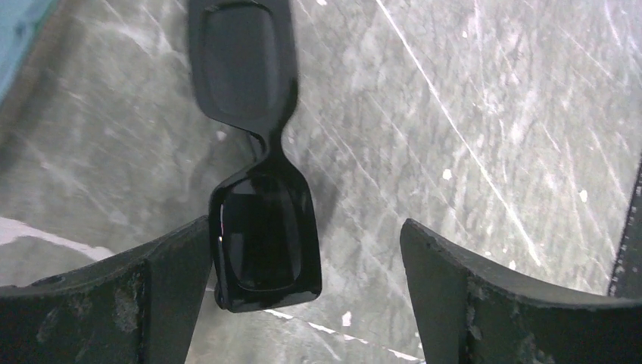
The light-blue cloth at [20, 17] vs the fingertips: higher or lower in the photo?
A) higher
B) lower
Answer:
A
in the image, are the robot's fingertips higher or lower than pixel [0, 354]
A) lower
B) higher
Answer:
B
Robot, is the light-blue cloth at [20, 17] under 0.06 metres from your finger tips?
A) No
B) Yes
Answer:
A
